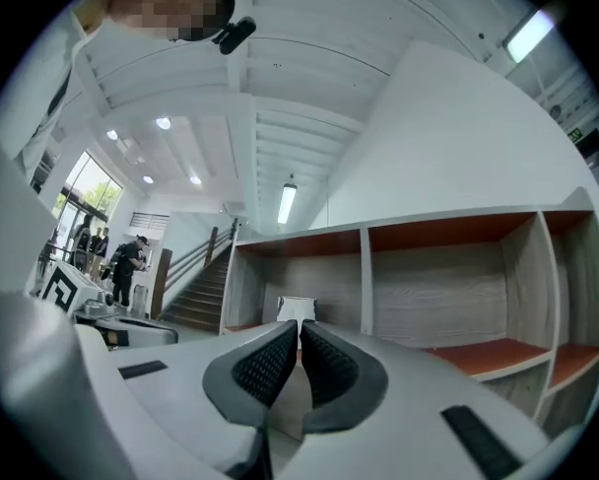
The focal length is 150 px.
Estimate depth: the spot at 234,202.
5.285 m
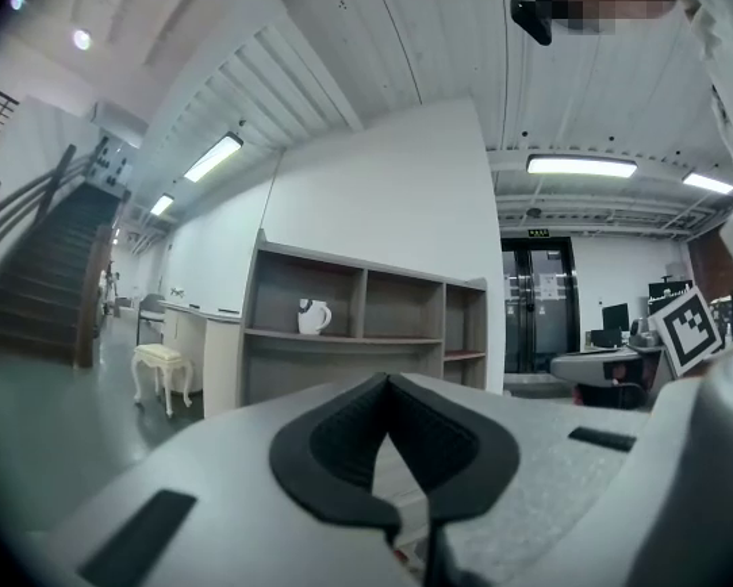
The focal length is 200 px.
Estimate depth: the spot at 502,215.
2.885 m
